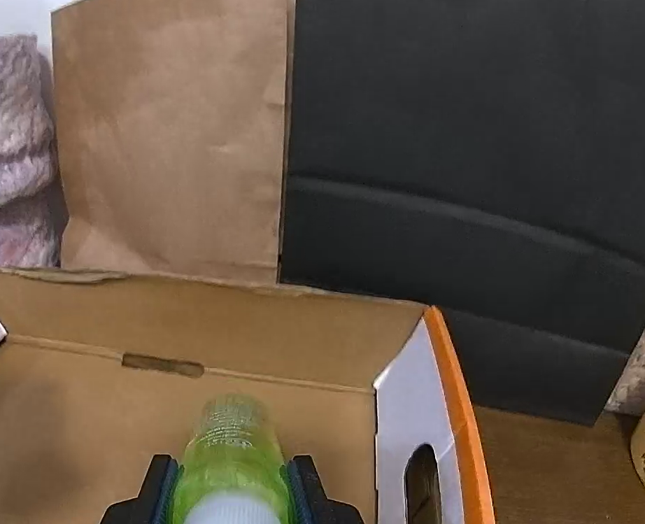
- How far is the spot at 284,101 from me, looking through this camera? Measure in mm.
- Depth: 269 millimeters.
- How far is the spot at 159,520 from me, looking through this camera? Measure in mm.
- Depth: 71 millimeters.
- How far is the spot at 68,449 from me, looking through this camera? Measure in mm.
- Depth: 188 millimeters.
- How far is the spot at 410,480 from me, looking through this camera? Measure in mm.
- Depth: 174 millimeters.
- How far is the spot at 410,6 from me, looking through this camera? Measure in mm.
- Depth: 194 millimeters.
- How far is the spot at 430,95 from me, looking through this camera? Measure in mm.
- Depth: 211 millimeters.
